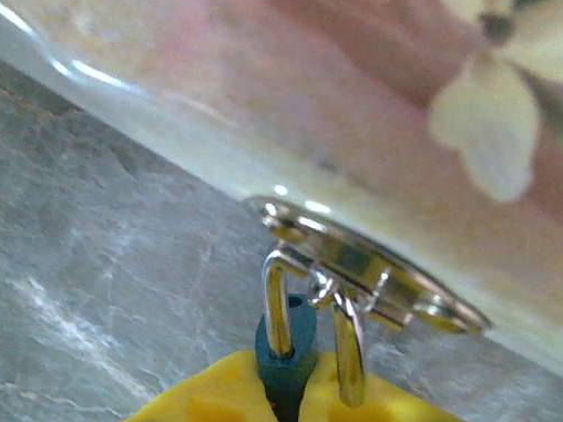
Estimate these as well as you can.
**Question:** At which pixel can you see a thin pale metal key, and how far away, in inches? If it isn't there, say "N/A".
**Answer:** N/A

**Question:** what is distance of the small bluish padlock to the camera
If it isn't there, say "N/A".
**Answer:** 3 inches.

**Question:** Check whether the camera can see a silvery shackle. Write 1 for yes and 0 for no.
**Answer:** 1

